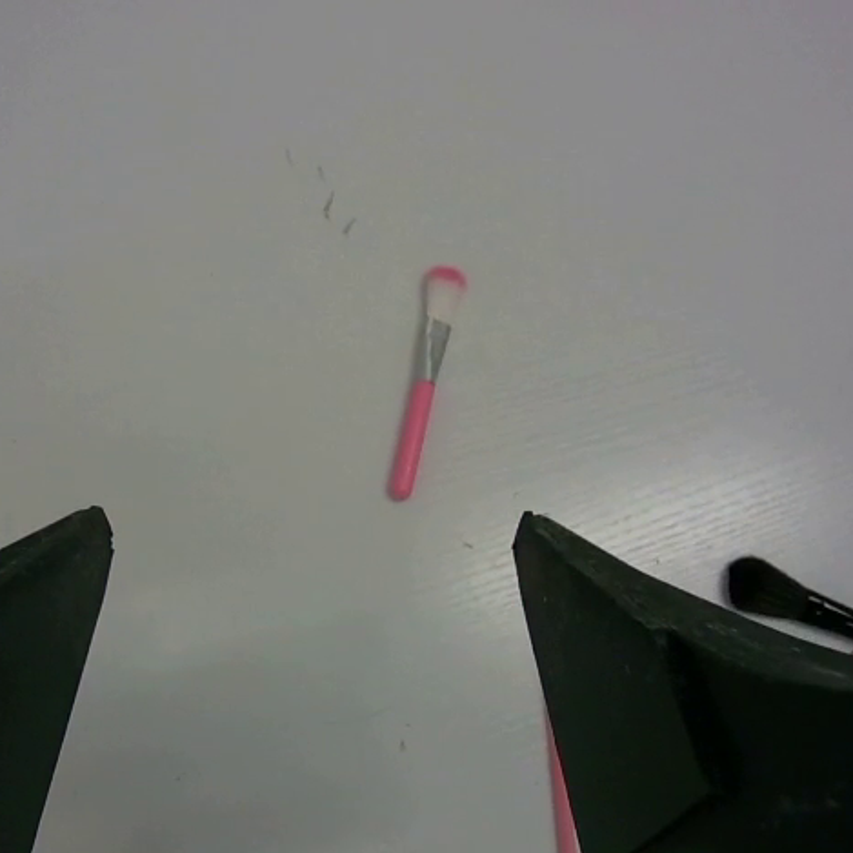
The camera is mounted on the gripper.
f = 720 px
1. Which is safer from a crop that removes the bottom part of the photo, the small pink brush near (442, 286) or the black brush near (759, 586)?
the small pink brush
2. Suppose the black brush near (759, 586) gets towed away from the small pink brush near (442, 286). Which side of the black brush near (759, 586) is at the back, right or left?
left
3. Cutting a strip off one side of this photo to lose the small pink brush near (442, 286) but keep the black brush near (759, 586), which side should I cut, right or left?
left
